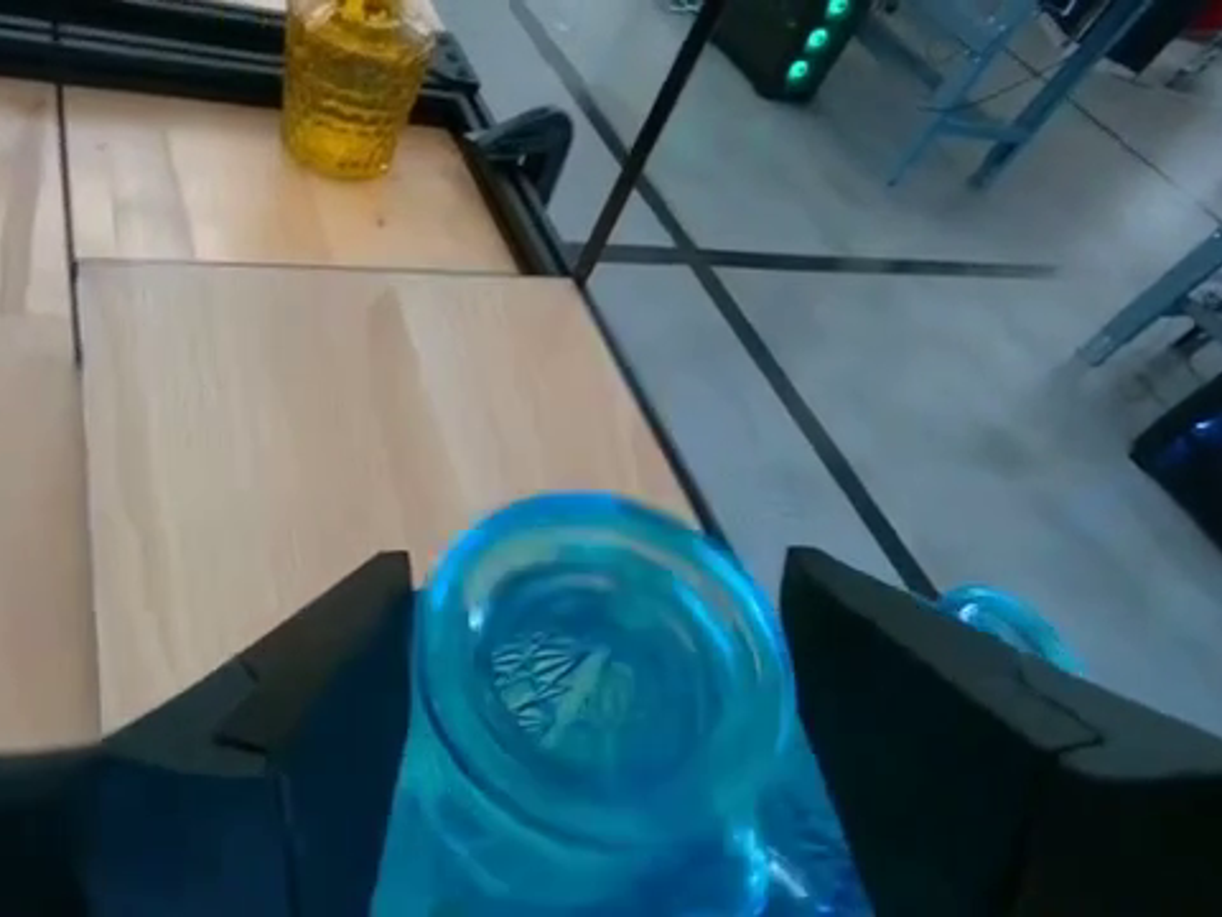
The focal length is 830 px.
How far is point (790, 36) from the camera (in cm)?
284.0
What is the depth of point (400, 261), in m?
0.41
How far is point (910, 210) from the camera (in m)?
2.77
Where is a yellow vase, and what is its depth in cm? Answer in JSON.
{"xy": [360, 42], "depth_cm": 38.8}
